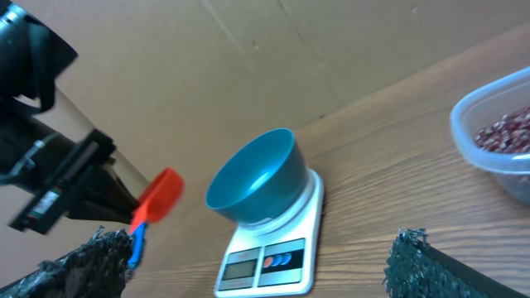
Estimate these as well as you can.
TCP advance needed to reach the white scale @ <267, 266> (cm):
18
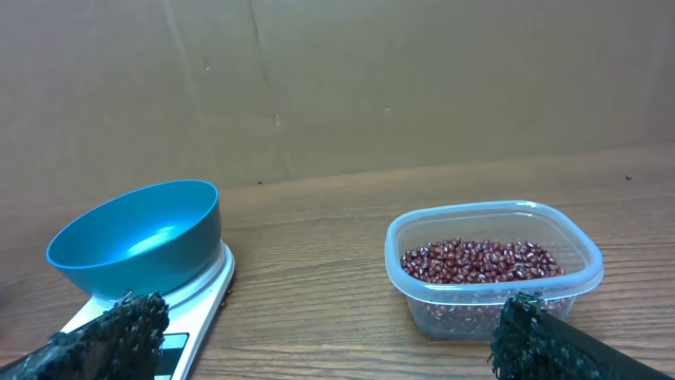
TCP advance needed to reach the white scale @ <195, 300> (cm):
20
